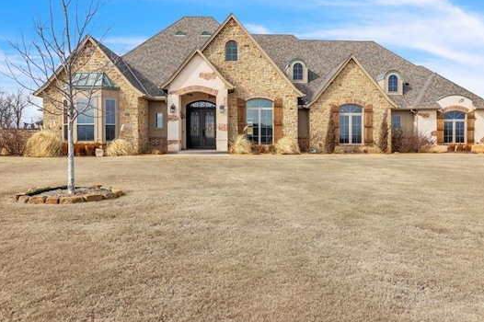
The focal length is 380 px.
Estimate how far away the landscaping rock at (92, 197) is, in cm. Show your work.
Edges: (84, 198), (103, 197)
True size ~ 41.3 cm
Size in pixels = sqrt((103 - 84)**2 + (198 - 197)**2) = 19 px
Depth = focal length * true size / size in pixels = 380 * 41.3 / 19 = 826.0 cm
